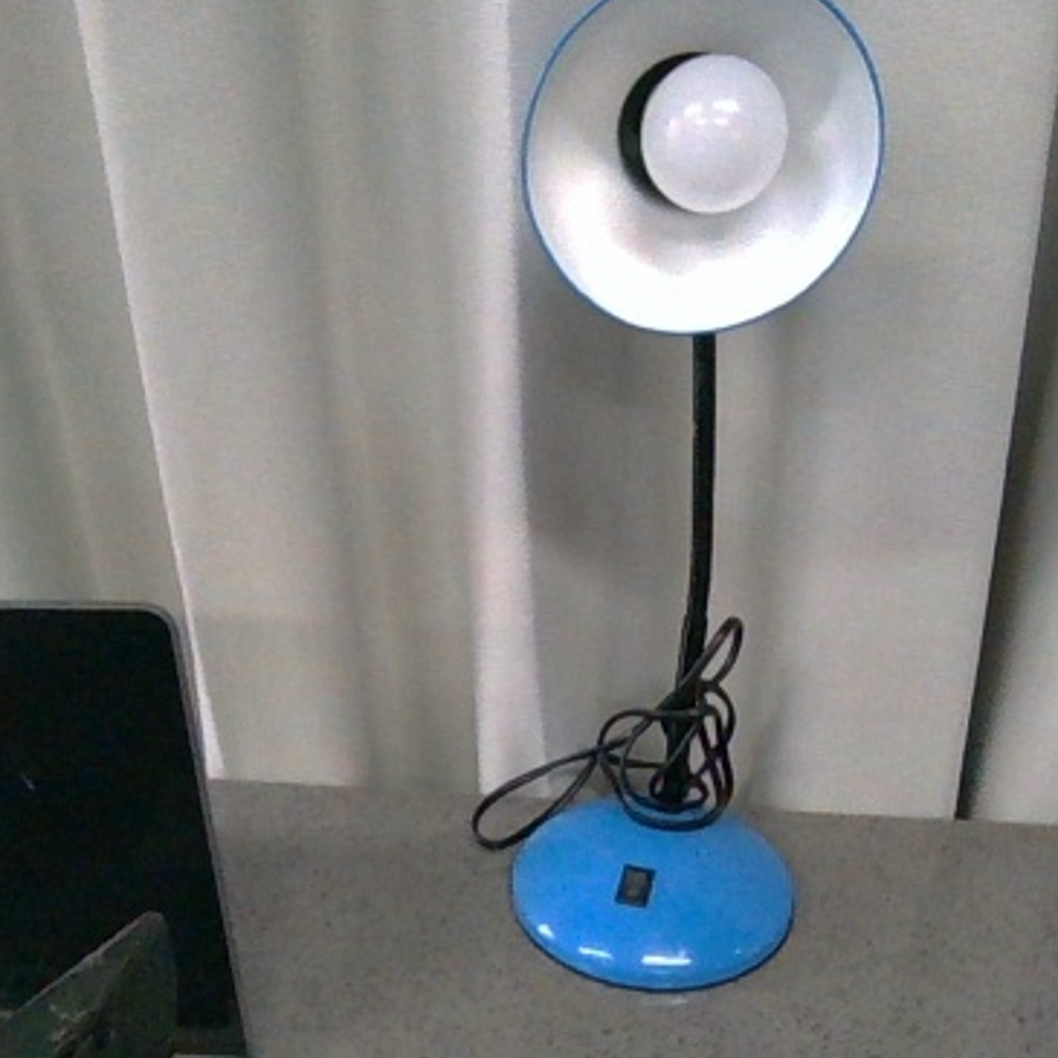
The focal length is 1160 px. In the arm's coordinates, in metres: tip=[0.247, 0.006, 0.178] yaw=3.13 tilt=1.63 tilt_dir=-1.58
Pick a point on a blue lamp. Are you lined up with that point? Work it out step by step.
Blue lamp: pixel (653, 900)
Where the gripper would land if lowered vertically: below the image
Error right in the image ≈ 0.041 m
Error up in the image ≈ 0.355 m
Image right, in the arm's axes = (cos(yaw), sin(yaw)) = (cos(3.13), sin(3.13)) = (-1.000, 0.012)
Image up, in the arm's axes = (-sin(yaw), cos(yaw)) = (-0.012, -1.000)
Move = error right × image right + error up × image up = 0.041 × (-1.000, 0.012) + 0.355 × (-0.012, -1.000) = (-0.045, -0.355) m
Target = tip + move = (0.247, 0.006) + (-0.045, -0.355) = (0.202, -0.349) m
Distance to move = √((-0.045)² + (-0.355)²) = 0.358 m
Lined up (within 0.02 m)? 0.358 ≥ 0.02, so no
